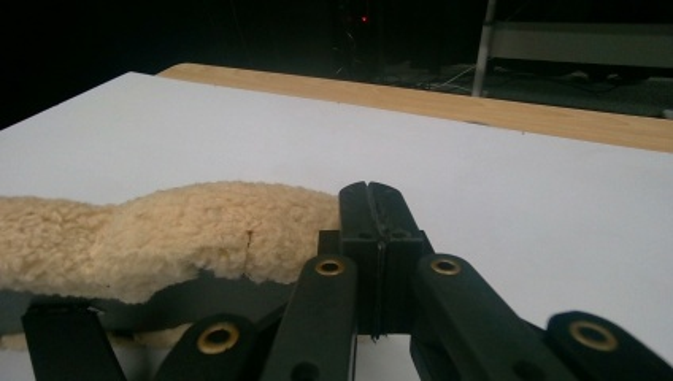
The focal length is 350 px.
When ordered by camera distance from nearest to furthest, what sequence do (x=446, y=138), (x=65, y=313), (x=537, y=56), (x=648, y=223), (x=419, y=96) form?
1. (x=65, y=313)
2. (x=648, y=223)
3. (x=446, y=138)
4. (x=419, y=96)
5. (x=537, y=56)

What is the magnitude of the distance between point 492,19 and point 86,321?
1766 millimetres

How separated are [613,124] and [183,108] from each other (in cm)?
50.3

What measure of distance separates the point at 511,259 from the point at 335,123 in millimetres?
231

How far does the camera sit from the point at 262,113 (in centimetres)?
41.9

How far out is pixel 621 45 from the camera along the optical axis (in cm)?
144.5

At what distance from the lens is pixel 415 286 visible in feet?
0.237

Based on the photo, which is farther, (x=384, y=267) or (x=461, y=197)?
(x=461, y=197)

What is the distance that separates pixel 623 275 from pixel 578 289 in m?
0.033

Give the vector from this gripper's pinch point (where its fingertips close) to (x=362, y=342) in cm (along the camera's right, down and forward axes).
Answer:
(0.6, 8.0, 8.4)

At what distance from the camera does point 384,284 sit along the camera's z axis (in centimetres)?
8.1

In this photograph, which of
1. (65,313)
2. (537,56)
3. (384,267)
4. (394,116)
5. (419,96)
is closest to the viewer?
(384,267)

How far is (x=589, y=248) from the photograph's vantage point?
0.233 metres

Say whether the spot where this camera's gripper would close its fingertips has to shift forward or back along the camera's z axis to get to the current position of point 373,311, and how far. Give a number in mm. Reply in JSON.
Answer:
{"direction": "back", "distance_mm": 30}

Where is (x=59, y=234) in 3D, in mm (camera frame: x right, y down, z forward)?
(-99, 16, 123)

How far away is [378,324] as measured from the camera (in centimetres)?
8.4

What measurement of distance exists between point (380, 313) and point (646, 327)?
20.0 cm

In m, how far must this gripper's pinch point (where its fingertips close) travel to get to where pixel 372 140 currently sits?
0.251

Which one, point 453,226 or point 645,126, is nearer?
point 453,226

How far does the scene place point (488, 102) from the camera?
0.427 meters

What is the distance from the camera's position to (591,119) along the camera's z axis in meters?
0.376

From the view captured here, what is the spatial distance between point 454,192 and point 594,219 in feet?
0.327

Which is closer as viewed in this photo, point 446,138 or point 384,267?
point 384,267

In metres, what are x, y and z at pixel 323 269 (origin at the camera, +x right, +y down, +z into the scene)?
(-0.003, 0.017, 0.073)

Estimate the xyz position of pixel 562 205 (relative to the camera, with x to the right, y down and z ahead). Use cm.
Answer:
(17.5, 1.2, 26.5)

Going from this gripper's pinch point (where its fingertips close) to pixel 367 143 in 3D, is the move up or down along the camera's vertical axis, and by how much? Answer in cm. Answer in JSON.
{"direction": "up", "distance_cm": 5.4}

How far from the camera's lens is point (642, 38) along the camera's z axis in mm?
1412
